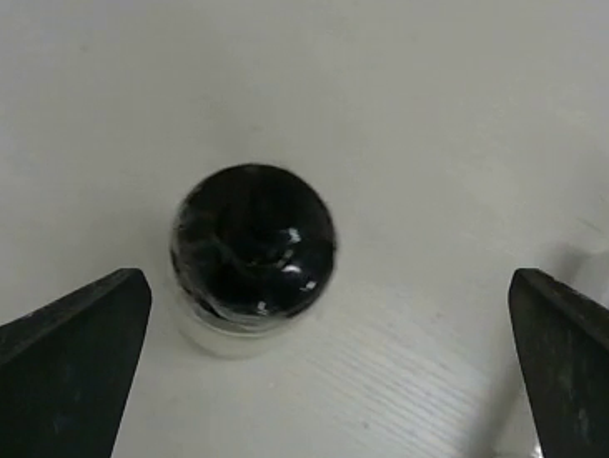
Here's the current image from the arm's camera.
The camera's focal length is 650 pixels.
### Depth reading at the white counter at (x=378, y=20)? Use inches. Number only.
15.2

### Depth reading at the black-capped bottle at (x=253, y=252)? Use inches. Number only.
8.2

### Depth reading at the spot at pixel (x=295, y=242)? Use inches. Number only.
8.4

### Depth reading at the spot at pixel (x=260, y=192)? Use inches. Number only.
8.5

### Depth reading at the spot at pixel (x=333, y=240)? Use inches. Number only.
9.1

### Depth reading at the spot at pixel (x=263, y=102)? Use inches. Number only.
14.0

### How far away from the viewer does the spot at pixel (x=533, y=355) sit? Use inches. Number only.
5.1

